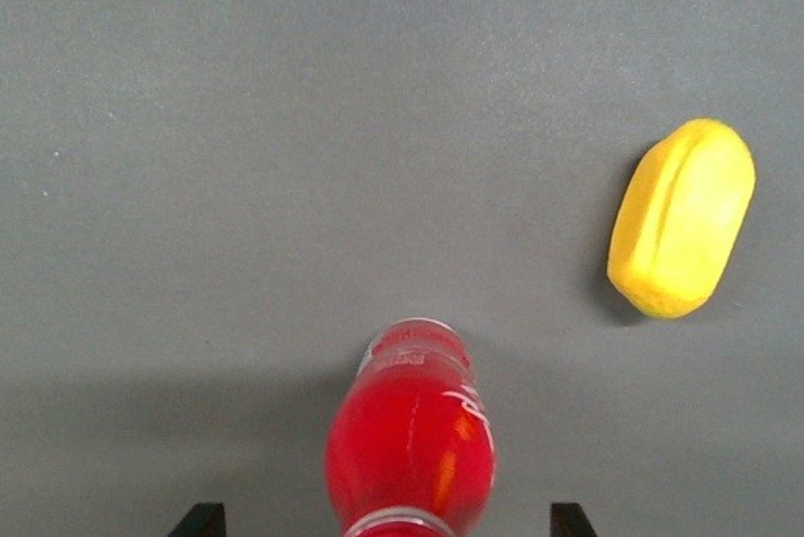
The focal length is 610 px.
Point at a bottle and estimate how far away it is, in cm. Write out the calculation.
Pixel: (409, 459)
Edges: (331, 502), (483, 504)
Size in pixels = sqrt((483 - 331)^2 + (504 - 502)^2) = 152 px
Actual size: about 4.0 cm
Depth = focal length * actual size / size in pixels = 610 * 4.0 / 152 = 16.1 cm
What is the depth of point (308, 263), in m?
0.284
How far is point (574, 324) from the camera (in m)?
0.290
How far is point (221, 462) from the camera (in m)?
0.299
